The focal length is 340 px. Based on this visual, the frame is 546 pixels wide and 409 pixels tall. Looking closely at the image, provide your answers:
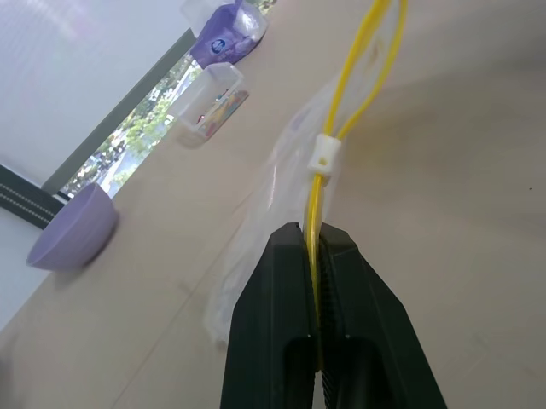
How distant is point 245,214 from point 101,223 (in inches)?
9.42

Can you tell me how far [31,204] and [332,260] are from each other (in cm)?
64.0

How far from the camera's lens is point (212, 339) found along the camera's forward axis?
174 mm

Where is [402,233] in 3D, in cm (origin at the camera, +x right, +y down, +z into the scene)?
(5.4, 1.2, 14.0)

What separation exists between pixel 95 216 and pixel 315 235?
367mm

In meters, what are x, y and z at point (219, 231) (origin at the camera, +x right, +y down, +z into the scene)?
(-0.040, 0.019, 0.240)

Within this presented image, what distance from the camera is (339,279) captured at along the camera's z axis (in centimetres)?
6.7

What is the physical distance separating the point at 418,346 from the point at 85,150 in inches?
26.80

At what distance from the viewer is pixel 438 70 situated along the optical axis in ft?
0.631

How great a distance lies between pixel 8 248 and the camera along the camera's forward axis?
1.761ft

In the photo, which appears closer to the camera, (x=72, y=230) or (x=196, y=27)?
(x=72, y=230)

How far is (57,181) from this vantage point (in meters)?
0.598

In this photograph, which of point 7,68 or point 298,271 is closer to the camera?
point 298,271

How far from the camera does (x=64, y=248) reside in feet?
1.162

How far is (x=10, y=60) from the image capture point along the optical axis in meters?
0.514

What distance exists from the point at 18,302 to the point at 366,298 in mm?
664

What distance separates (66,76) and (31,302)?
1.230ft

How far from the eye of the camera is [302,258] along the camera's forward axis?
72 millimetres

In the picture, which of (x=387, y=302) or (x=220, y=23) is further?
(x=220, y=23)

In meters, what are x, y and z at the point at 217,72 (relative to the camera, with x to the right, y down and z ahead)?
(-0.074, -0.170, 0.424)

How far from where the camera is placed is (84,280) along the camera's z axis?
14.40 inches

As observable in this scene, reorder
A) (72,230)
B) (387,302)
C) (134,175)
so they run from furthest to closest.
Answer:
(134,175) > (72,230) > (387,302)

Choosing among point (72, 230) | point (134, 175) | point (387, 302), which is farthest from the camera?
point (134, 175)
